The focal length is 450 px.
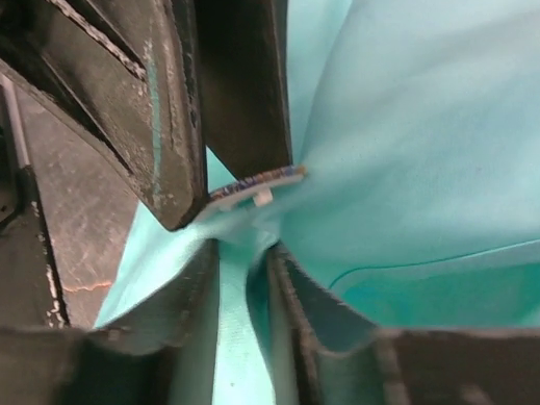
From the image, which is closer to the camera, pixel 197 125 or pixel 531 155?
pixel 197 125

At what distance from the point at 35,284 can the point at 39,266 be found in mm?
15

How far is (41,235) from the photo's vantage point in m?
0.352

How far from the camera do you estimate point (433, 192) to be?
203mm

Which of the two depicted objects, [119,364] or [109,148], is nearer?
[119,364]

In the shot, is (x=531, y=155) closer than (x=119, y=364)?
No

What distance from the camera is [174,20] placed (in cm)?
9.9

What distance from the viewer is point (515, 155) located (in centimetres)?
19.7

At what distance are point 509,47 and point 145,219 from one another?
0.754 ft

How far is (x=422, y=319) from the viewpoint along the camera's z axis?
0.724ft

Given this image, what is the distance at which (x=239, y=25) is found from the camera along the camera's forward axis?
13.7 centimetres

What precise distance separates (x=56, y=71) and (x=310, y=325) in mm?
95

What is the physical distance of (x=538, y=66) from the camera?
203 millimetres

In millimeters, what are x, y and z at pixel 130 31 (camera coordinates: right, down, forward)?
(-33, -41, 105)

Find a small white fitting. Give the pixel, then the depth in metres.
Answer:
(258, 199), 0.132 metres

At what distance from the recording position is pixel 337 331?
7.6 cm

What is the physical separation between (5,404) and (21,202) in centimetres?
39.7

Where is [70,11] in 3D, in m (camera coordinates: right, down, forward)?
(-0.050, -0.048, 0.109)
